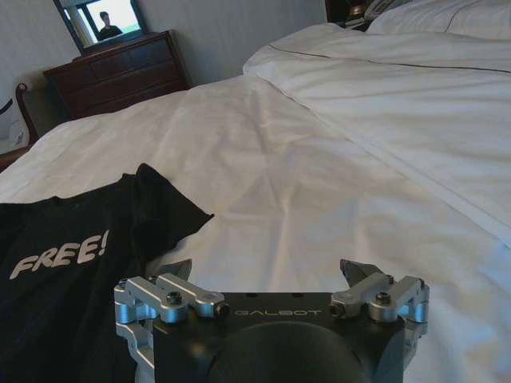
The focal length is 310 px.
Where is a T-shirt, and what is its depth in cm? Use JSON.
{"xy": [107, 32], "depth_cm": 303.0}
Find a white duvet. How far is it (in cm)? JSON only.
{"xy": [378, 165], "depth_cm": 49.2}
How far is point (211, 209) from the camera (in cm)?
52.3
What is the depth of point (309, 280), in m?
0.337
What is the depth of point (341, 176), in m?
0.499
